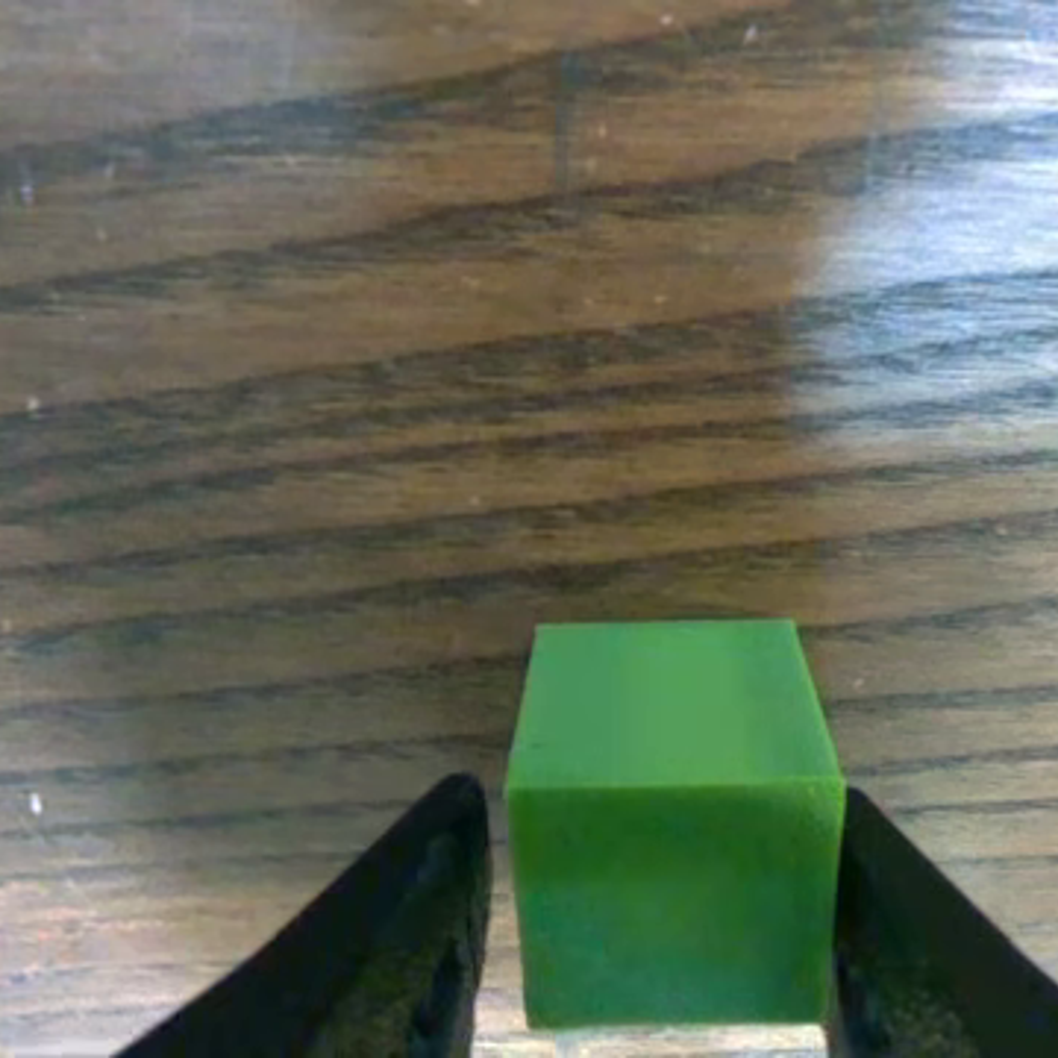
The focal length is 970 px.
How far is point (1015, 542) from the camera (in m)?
0.094
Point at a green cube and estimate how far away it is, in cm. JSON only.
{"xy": [671, 780], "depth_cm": 7.3}
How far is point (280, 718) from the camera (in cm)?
10.0
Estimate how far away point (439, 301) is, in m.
0.085
